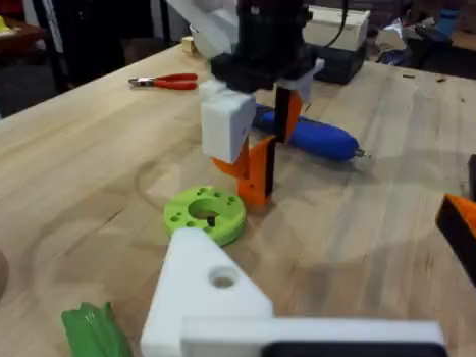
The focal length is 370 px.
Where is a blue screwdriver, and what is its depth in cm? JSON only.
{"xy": [318, 138], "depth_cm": 52.5}
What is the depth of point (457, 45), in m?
1.623
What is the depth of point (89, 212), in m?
0.425
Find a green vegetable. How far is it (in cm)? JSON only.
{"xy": [99, 343], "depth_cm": 26.5}
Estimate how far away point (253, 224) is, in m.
0.423
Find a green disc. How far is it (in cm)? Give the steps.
Position in the image: (205, 208)
Opposite edges: (165, 205), (245, 222)
Apparent size = sqrt((245 - 165)**2 + (222 - 205)**2) = 82 px
Real size ~ 9.1 cm
Distance from the camera = focal length * real size / apparent size = 370 * 9.1 / 82 = 41.1 cm
